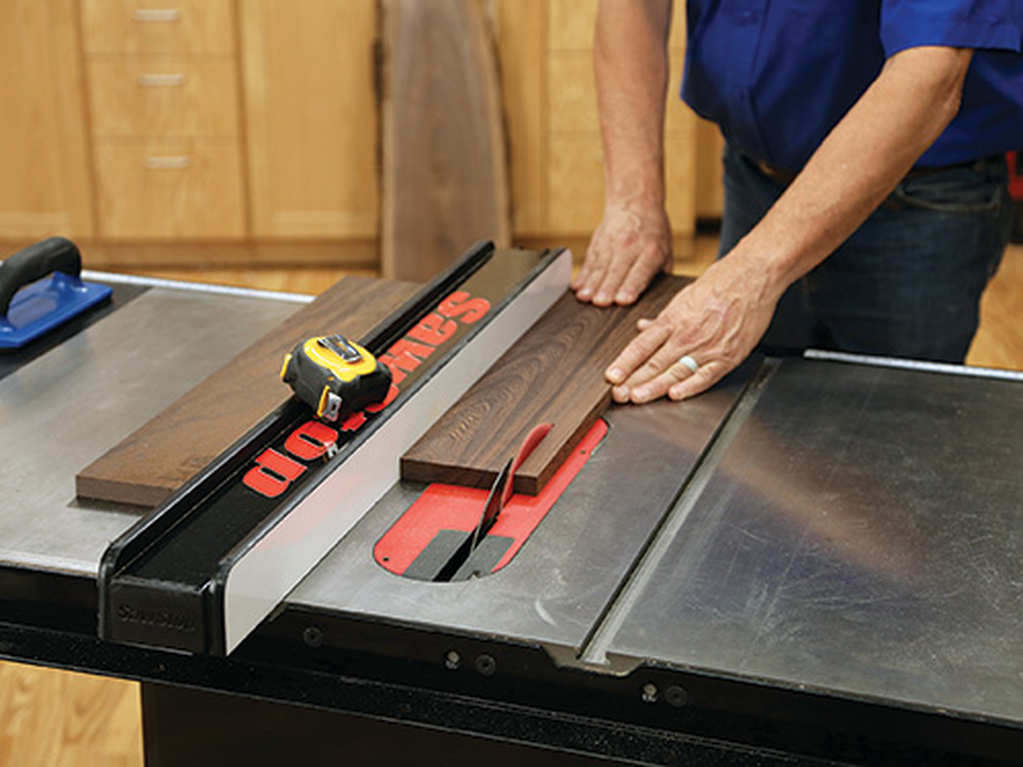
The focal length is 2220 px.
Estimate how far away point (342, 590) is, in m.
1.685
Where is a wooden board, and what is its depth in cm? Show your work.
Pixel: (228, 399)
Edge pixels: (89, 498), (412, 285)
Span in the image = sqrt((412 - 89)^2 + (498 - 285)^2) = 387 px
True span: about 33.5 cm
Distance = focal length * true span / span in the image = 2220 * 33.5 / 387 = 192.2 cm
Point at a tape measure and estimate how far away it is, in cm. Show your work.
Pixel: (334, 377)
Edge pixels: (285, 363), (387, 389)
Span in the image = sqrt((387 - 285)^2 + (389 - 363)^2) = 105 px
True span: about 8.8 cm
Distance = focal length * true span / span in the image = 2220 * 8.8 / 105 = 186.1 cm
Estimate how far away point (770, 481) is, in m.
1.858
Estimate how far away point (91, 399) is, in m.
1.985
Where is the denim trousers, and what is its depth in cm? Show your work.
Pixel: (888, 262)
Edge pixels: (721, 254), (1001, 256)
Span in the image = sqrt((1001 - 721)^2 + (256 - 254)^2) = 280 px
True span: about 29.8 cm
Distance = focal length * true span / span in the image = 2220 * 29.8 / 280 = 236.3 cm
